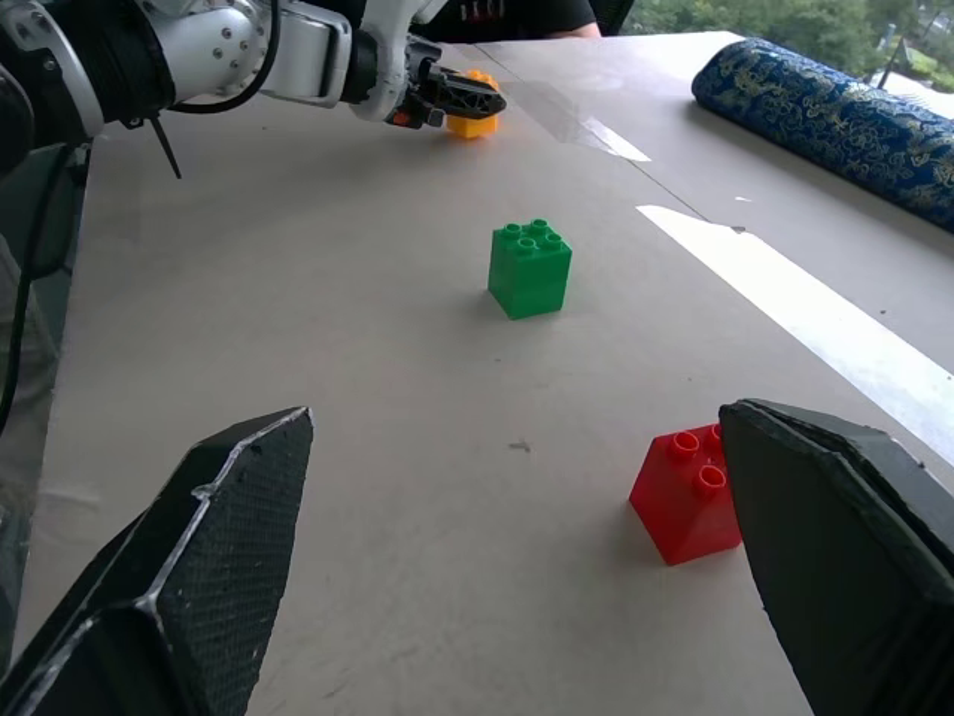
(1) what depth is the green cube at <531, 257> at
Solution: 11.1 inches
(2) In this image, is the green cube at <531, 257> narrower than 0.7 inches?
Solution: no
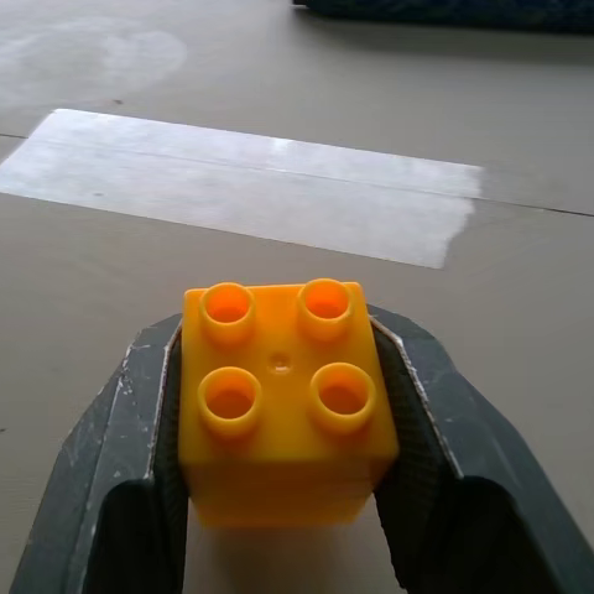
(3) what depth is the yellow cube at
Solution: 2.8 inches
(4) In this image, is the yellow cube narrower than 0.61 inches?
Solution: no
